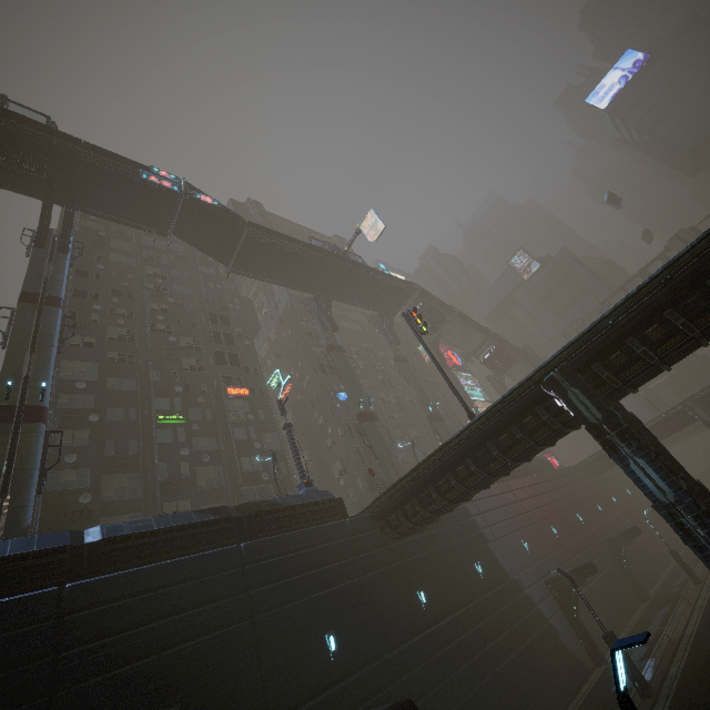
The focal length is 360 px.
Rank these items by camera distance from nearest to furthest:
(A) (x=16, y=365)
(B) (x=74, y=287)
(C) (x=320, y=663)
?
(C) (x=320, y=663)
(A) (x=16, y=365)
(B) (x=74, y=287)

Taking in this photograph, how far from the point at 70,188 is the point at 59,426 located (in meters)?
18.2

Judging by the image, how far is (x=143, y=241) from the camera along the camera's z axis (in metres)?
42.2

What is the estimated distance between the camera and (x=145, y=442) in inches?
1072

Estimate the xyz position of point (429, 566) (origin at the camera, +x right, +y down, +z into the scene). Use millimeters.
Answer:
(4278, 12074, 20281)

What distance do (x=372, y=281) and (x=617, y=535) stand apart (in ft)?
115

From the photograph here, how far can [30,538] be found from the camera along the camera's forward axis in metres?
12.7

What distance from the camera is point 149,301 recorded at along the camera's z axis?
35.3m

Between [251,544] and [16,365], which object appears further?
[16,365]

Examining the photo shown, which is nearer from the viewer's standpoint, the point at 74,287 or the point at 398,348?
the point at 74,287

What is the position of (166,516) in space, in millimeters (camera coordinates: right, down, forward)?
(-8243, 7076, 15562)

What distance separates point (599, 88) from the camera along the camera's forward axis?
6994 centimetres

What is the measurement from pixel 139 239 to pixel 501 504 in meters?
47.4

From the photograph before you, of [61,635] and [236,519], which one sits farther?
[236,519]

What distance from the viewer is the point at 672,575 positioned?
33.4 meters

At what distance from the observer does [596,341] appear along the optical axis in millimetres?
13914

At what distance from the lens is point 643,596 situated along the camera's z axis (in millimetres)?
29859

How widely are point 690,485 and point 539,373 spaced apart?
248 inches

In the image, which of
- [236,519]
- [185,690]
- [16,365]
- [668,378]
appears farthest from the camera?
[668,378]

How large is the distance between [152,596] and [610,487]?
49607mm

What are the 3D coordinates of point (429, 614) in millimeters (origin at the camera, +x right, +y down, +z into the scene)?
(3896, 13476, 18469)

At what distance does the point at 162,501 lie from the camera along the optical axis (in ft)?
78.9

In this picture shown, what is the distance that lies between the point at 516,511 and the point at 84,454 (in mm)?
31935
